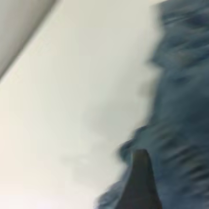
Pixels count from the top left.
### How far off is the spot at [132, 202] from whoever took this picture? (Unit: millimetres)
83 millimetres.

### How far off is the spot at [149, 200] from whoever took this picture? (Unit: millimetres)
84 millimetres.

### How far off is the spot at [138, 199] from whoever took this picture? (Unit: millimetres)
85 millimetres.

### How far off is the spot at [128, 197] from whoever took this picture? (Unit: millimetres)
86 millimetres.

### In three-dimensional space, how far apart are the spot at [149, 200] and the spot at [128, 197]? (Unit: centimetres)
0.7 centimetres.

